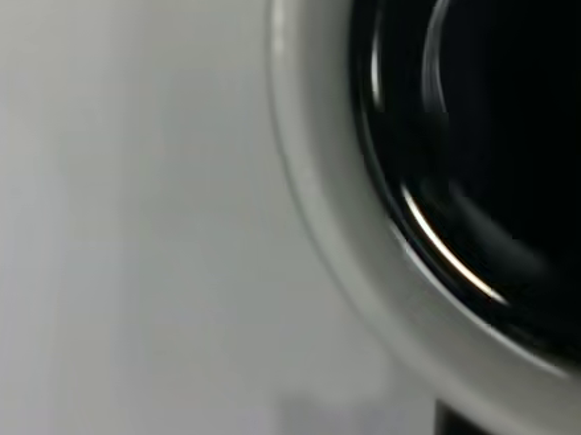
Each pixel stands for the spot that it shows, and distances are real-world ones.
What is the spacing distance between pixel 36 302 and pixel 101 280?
0.76 inches

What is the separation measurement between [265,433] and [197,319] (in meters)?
0.033

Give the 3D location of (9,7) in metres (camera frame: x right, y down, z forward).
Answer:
(-0.068, -0.051, 0.203)

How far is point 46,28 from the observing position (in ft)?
0.661

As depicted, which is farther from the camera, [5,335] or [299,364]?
[5,335]

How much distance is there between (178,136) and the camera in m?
0.195

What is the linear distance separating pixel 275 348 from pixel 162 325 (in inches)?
1.17

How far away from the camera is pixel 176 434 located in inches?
8.13

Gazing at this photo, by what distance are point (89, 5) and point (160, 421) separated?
104 millimetres

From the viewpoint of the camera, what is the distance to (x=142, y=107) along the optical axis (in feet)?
0.647

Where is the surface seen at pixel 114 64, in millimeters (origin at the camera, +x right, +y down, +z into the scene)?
(-42, -37, 198)

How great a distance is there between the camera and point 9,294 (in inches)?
8.45

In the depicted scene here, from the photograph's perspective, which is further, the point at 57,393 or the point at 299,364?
the point at 57,393

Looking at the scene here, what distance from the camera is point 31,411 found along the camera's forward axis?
218 millimetres

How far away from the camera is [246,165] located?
192 mm

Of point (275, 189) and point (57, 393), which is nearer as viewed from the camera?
point (275, 189)

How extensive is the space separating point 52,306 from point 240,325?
2.00 inches

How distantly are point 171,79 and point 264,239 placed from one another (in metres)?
0.044

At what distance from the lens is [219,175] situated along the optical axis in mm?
194

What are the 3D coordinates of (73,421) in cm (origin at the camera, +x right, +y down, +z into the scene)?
(-5.6, 5.3, 21.5)

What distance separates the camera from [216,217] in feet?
0.641
